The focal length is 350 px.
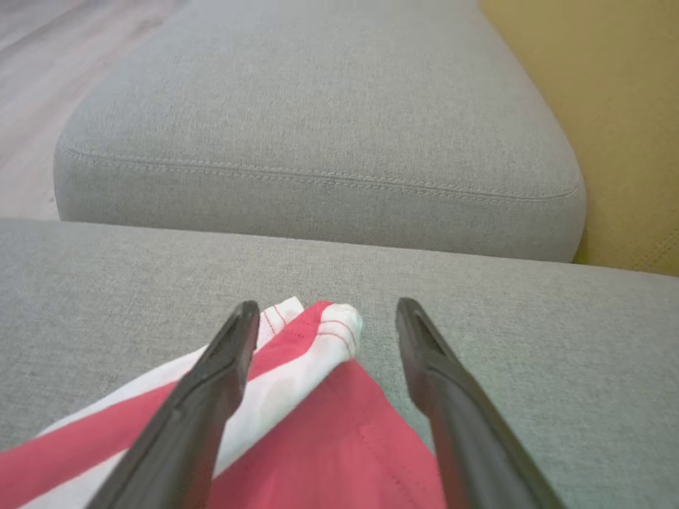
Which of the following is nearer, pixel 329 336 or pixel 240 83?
pixel 329 336

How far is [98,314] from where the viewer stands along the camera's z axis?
153mm

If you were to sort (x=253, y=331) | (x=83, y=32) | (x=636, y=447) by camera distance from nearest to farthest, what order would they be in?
(x=253, y=331) < (x=636, y=447) < (x=83, y=32)

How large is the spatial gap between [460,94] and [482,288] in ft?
0.88

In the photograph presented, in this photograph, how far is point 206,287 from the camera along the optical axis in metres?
0.17

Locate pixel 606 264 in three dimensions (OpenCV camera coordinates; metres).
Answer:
(0.276, 0.011, 0.368)

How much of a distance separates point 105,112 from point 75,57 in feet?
4.17

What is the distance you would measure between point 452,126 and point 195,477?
1.166 ft

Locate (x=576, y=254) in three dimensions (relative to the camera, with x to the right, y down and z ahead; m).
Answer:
(0.263, 0.000, 0.398)

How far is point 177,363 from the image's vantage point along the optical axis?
0.413 ft

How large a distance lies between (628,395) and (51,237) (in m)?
0.31

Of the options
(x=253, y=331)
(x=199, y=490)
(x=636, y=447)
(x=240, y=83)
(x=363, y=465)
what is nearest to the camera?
(x=199, y=490)

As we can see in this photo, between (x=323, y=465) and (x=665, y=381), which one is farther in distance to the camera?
(x=665, y=381)

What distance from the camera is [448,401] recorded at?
0.237ft

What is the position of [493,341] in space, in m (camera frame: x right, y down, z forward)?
(0.074, 0.042, 0.168)

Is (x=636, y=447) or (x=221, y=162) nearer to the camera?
(x=636, y=447)

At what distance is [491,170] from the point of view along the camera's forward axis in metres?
0.33

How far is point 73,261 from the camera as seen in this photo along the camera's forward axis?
179 mm

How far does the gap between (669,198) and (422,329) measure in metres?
0.35

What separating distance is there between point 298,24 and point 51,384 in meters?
0.48

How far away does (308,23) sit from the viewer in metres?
0.46

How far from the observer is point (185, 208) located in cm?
31.8

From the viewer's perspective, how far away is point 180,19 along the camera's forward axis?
0.48 metres
